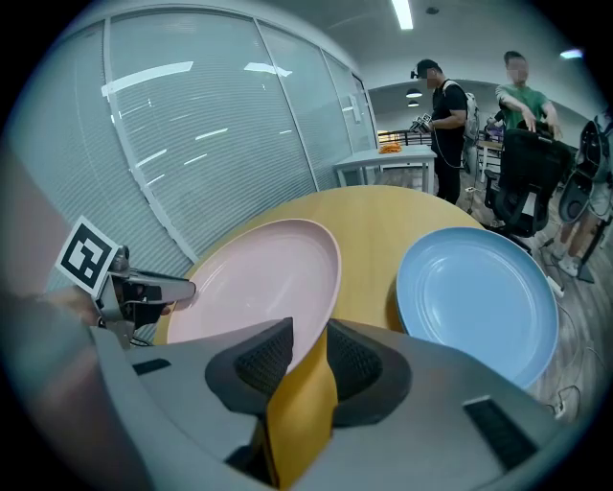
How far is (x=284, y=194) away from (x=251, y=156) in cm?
35.9

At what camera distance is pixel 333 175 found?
1561 mm

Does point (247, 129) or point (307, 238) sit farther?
point (247, 129)

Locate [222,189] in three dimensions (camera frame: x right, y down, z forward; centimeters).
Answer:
(-47.4, -31.7, 69.3)

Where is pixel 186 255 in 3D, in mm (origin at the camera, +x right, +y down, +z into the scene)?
(-609, 40, 590)

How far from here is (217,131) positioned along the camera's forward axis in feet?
1.937

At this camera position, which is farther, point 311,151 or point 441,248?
point 311,151

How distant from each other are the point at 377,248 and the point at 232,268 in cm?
28.8

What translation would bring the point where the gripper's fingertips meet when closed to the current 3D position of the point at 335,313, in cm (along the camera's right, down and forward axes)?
(4.9, 5.2, 11.1)

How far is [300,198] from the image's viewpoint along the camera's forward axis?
2.510 ft

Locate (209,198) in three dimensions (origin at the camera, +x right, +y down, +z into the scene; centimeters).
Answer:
(-52.0, -25.1, 64.5)

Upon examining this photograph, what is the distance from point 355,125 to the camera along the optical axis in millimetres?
1985

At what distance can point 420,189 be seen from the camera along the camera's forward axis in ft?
6.998

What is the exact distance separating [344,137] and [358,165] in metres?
0.722

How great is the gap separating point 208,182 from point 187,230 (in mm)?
267

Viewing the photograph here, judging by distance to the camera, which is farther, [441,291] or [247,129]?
[247,129]

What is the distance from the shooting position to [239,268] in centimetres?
21.2

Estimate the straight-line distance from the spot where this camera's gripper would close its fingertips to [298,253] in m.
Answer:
0.086

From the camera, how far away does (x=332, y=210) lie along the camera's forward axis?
52.4 cm

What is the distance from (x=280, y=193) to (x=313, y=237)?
94.7 cm

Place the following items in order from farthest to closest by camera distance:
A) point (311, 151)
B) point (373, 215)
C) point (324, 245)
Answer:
point (311, 151)
point (373, 215)
point (324, 245)

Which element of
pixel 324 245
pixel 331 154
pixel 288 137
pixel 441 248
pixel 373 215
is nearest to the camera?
pixel 324 245

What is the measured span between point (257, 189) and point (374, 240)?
2.645 feet

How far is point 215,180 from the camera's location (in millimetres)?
654

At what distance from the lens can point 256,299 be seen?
0.556ft

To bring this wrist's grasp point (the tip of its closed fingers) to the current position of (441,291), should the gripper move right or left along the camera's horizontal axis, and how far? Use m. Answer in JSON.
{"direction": "right", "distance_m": 0.209}

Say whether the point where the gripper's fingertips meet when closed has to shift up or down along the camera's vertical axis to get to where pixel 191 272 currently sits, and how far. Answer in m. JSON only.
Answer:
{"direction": "down", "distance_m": 0.060}
